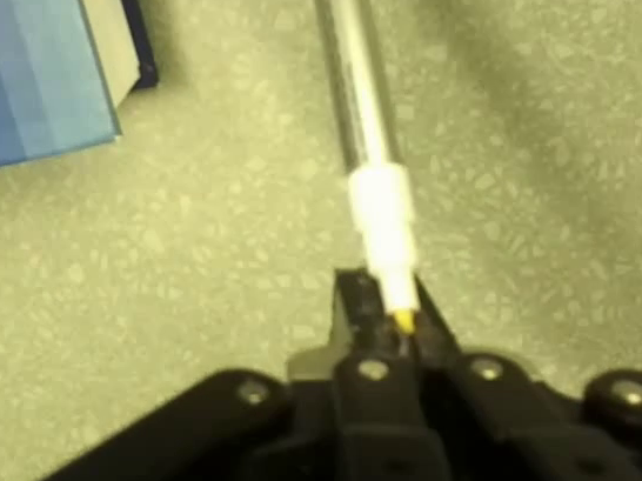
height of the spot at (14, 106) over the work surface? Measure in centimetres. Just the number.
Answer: 4
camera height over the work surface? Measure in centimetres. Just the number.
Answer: 21
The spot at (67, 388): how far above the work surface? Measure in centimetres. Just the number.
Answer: 0
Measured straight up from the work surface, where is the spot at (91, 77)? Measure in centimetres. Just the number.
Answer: 4
